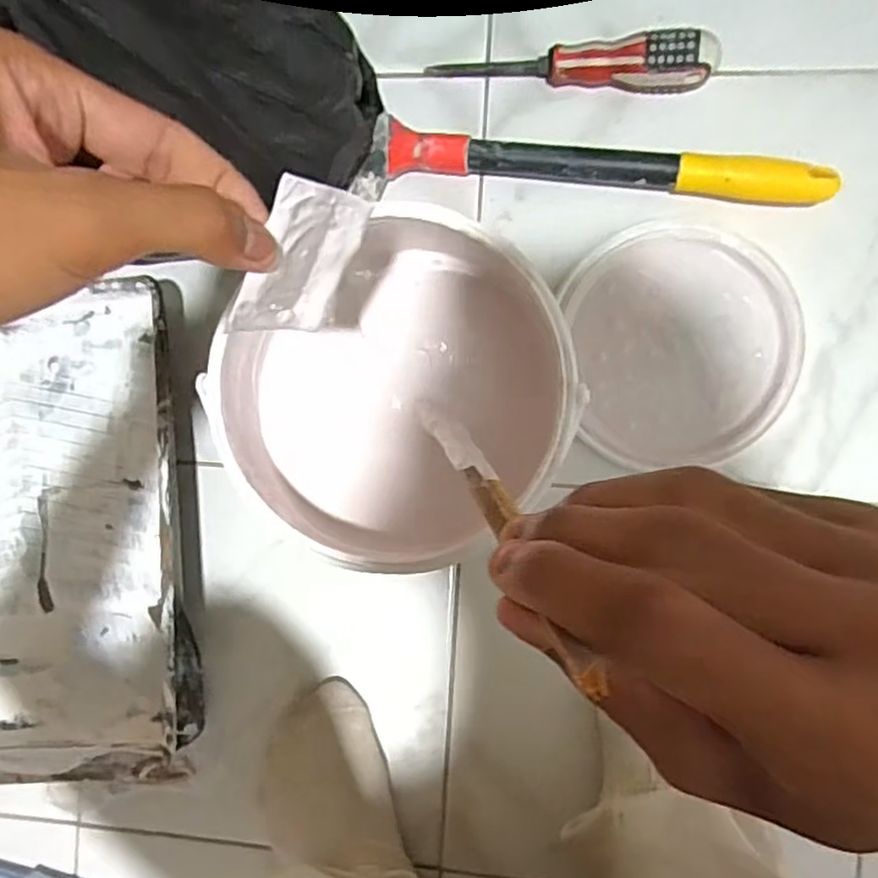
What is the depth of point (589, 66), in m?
0.460
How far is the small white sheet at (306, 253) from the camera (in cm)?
25.0
